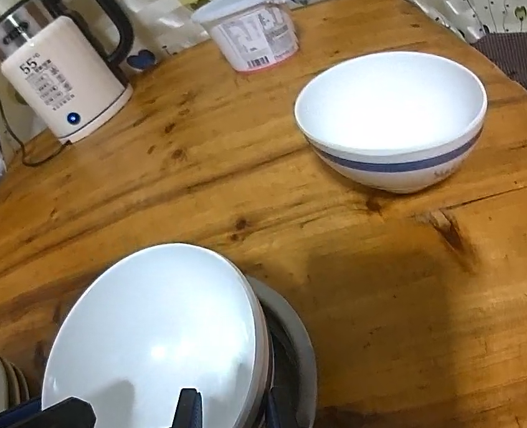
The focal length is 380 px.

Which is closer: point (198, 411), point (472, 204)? Weighing point (198, 411) against point (472, 204) for camera distance, the nearer is point (198, 411).
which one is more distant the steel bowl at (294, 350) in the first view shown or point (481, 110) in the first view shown Seen from the camera, of the steel bowl at (294, 350) in the first view shown and point (481, 110) in the first view shown the further one is point (481, 110) in the first view shown.
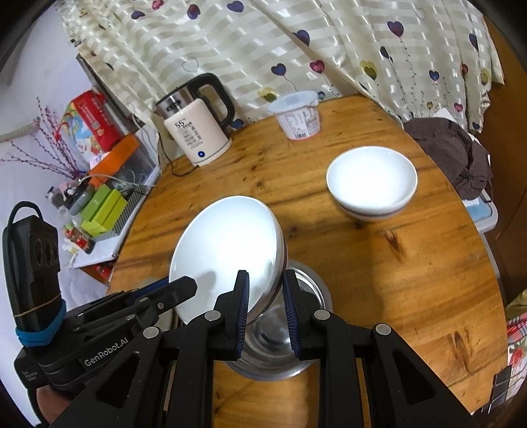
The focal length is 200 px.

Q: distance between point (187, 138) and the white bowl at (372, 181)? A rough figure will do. Between point (187, 138) and the white bowl at (372, 181), the distance is 47 centimeters.
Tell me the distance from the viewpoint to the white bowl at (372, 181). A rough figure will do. The white bowl at (372, 181) is at a depth of 24 centimeters.
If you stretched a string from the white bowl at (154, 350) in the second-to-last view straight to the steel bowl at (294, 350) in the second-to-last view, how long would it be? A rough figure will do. Straight-line distance, the white bowl at (154, 350) in the second-to-last view to the steel bowl at (294, 350) in the second-to-last view: 7 centimeters.
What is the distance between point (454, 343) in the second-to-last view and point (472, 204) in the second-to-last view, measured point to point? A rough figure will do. Measured in 3D, the distance from point (454, 343) in the second-to-last view to point (472, 204) in the second-to-last view is 9 centimeters.
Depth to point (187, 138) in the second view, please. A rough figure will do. From the lens, point (187, 138) in the second view is about 49 centimeters away.
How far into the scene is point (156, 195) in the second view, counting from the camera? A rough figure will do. Point (156, 195) in the second view sits 59 centimeters from the camera.
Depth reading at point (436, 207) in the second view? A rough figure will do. Relative to the camera, point (436, 207) in the second view sits at a depth of 20 centimeters.
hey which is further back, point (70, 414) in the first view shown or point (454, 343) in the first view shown For point (70, 414) in the first view shown versus point (454, 343) in the first view shown, the deeper object is point (454, 343) in the first view shown.
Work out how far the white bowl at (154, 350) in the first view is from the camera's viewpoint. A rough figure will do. Looking through the camera, the white bowl at (154, 350) in the first view is about 17 centimeters away.
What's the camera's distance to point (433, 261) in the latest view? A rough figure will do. The z-distance from the camera to point (433, 261) in the latest view is 17 centimeters.
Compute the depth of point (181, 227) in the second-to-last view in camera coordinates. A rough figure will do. From the lens, point (181, 227) in the second-to-last view is about 29 centimeters away.
